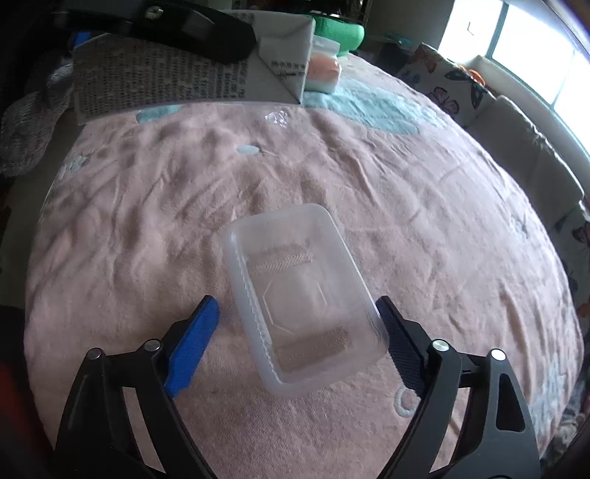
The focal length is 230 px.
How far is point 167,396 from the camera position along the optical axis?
0.149ft

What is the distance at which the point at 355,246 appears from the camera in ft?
0.48

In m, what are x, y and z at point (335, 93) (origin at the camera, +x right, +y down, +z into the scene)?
(0.060, -0.227, 0.301)

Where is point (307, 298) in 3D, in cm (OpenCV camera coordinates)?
(0.6, 3.4, 12.4)

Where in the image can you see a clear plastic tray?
(302,295)

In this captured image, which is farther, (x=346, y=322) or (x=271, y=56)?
(x=346, y=322)

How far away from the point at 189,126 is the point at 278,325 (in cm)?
21.5

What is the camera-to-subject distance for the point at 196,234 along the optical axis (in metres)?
0.14

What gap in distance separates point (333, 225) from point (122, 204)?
163 mm

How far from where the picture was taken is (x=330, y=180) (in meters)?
0.18

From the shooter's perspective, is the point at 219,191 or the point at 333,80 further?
the point at 333,80

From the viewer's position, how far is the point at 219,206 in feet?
0.50

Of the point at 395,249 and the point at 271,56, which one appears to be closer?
the point at 271,56

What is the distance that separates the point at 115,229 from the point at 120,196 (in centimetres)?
3.4

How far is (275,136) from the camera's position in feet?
0.68

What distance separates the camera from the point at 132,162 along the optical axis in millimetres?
164

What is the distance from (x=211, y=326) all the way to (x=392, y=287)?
10.9 centimetres

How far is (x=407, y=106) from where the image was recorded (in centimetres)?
32.0
